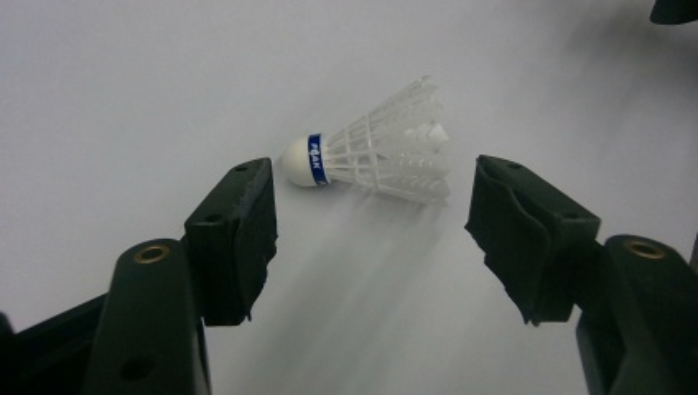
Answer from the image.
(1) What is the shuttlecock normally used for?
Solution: It is hit back and forth with rackets in the game of badminton.
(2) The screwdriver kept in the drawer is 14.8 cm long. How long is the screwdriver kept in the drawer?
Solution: The screwdriver is 14.8 cm long.
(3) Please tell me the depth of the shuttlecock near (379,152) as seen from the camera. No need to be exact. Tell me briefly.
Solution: About 0.16 m.
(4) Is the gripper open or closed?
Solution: The gripper is open.
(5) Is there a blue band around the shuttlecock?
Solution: Yes, there is a blue band around it next to the rounded tip.
